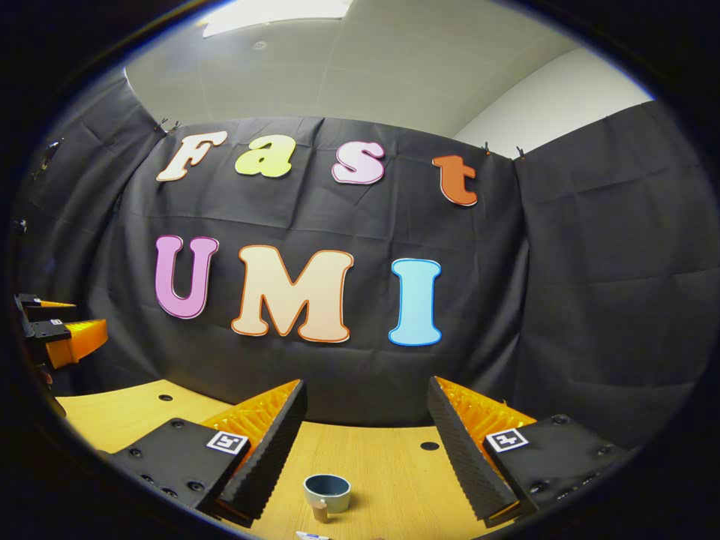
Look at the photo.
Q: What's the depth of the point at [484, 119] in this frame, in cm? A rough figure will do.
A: Its depth is about 170 cm.
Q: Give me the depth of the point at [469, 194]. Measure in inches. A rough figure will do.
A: That's 36 in.
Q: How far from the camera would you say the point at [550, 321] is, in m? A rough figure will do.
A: Roughly 0.61 m.
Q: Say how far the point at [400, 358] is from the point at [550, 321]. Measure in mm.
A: Somewhere around 540 mm.
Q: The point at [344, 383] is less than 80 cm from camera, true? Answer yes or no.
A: yes
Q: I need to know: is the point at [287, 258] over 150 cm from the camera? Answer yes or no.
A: no
